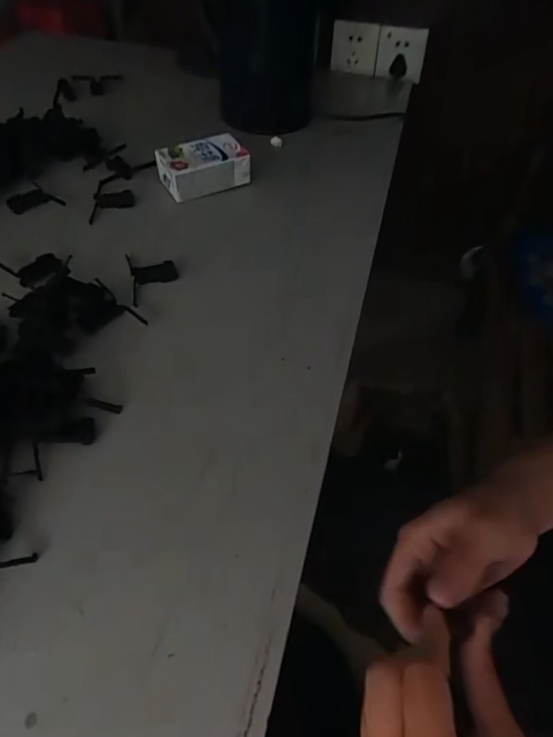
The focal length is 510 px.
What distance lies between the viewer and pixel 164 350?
49.7cm

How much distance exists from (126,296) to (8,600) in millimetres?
305

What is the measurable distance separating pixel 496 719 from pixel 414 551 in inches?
3.47

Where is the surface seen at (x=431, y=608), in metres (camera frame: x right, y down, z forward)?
(0.080, 0.125, 0.266)

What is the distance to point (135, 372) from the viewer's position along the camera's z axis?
0.475 meters

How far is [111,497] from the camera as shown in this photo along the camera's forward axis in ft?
1.308

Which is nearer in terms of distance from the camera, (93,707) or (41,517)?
(93,707)

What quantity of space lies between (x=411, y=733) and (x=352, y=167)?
0.789 m

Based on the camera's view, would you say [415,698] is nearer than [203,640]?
Yes

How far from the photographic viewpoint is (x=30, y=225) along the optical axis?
2.021 feet

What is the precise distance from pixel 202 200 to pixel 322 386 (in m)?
0.347

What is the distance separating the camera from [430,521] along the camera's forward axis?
30.6 cm

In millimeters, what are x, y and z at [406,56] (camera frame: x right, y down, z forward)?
(235, -563, 925)

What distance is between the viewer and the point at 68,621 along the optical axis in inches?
13.29

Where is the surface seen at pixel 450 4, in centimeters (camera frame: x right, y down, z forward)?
(33.2, -69.4, 97.9)

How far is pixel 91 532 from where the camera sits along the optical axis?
0.379 metres

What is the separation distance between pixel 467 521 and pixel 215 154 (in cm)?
56.0

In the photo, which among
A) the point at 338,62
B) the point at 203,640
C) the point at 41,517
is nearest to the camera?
the point at 203,640

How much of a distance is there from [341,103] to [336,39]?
106 mm

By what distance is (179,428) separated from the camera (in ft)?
1.438

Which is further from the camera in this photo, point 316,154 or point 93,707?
point 316,154

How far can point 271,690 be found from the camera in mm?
317

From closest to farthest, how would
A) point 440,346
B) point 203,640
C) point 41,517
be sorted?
point 203,640, point 41,517, point 440,346
